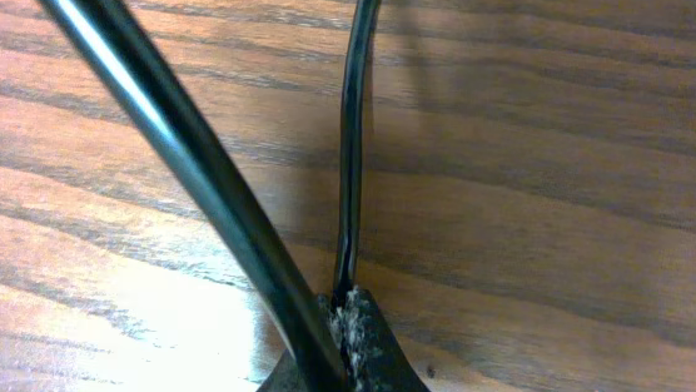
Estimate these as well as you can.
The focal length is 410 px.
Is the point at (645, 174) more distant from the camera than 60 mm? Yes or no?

yes

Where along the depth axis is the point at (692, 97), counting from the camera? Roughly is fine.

about 90 mm

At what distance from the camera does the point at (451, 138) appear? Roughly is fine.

about 93 mm

